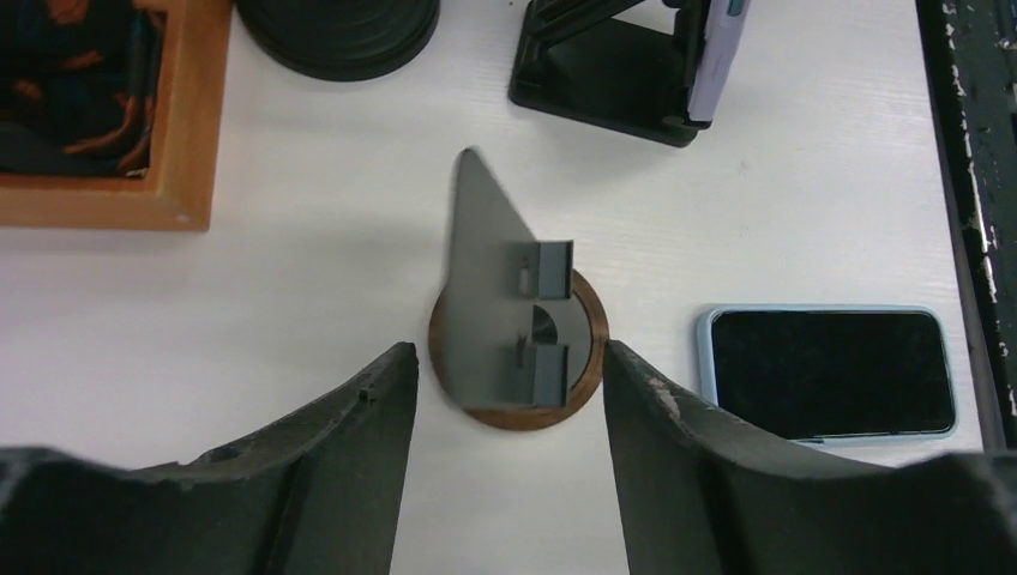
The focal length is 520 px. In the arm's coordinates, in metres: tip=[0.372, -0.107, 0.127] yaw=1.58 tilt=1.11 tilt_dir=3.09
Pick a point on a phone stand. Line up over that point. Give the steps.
Phone stand: at (517, 332)
Going straight down, the gripper lands at: (507, 356)
Error right in the picture ≈ 0.005 m
Error up in the picture ≈ 0.010 m
Picture right, in the arm's axes = (cos(yaw), sin(yaw)) = (cos(1.58), sin(1.58)) = (-0.009, 1.000)
Picture up, in the arm's axes = (-sin(yaw), cos(yaw)) = (-1.000, -0.009)
Move = error right × picture right + error up × picture up = 0.005 × (-0.009, 1.000) + 0.010 × (-1.000, -0.009) = (-0.010, 0.005) m
Target = tip + move = (0.372, -0.107) + (-0.010, 0.005) = (0.362, -0.102) m
Length of the move = √((-0.010)² + 0.005²) = 0.011 m
Lined up before moving (within 0.02 m)? 0.011 < 0.02, so yes
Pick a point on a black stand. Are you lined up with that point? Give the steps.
Black stand: at (602, 71)
Going straight down, the gripper lands at: (507, 356)
Error right in the picture ≈ 0.067 m
Error up in the picture ≈ 0.176 m
Picture right, in the arm's axes = (cos(yaw), sin(yaw)) = (cos(1.58), sin(1.58)) = (-0.009, 1.000)
Picture up, in the arm's axes = (-sin(yaw), cos(yaw)) = (-1.000, -0.009)
Move = error right × picture right + error up × picture up = 0.067 × (-0.009, 1.000) + 0.176 × (-1.000, -0.009) = (-0.177, 0.065) m
Target = tip + move = (0.372, -0.107) + (-0.177, 0.065) = (0.195, -0.042) m
Length of the move = √((-0.177)² + 0.065²) = 0.189 m
Lined up (within 0.02 m)? 0.189 ≥ 0.02, so no
